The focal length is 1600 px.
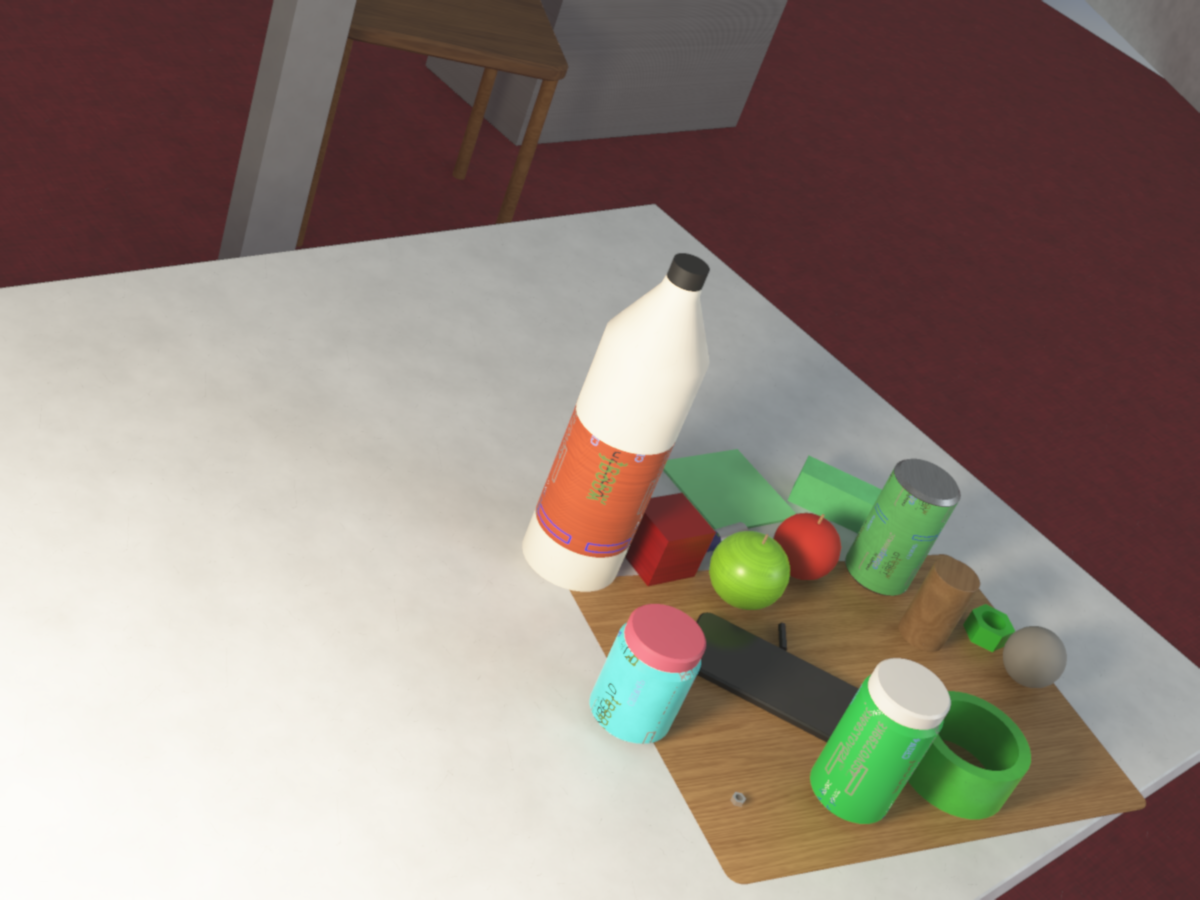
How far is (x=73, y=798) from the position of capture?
3.460 feet

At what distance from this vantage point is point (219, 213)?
3025 mm

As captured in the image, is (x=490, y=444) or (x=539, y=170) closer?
(x=490, y=444)

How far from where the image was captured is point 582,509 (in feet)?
4.370

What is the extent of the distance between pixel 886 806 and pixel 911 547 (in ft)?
0.978

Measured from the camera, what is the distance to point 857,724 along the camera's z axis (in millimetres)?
1225

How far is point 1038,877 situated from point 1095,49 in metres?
4.166

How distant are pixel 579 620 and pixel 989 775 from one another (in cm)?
35.7

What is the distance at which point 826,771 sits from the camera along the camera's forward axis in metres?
1.259

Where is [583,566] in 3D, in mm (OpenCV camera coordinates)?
(-14, 99, 1365)

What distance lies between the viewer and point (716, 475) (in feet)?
5.191

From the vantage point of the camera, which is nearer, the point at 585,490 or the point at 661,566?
the point at 585,490

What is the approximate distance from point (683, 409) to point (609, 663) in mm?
211

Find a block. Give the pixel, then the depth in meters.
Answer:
[833,494], 1.574 meters

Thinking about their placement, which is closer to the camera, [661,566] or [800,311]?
[661,566]

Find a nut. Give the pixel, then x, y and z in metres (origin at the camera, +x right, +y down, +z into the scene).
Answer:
(988,627), at (0.363, 0.166, 1.498)

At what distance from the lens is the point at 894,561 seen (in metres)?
1.490

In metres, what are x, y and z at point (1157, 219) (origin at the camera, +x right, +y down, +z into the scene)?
(1.601, -0.662, 4.609)

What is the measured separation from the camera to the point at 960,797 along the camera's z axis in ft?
4.268
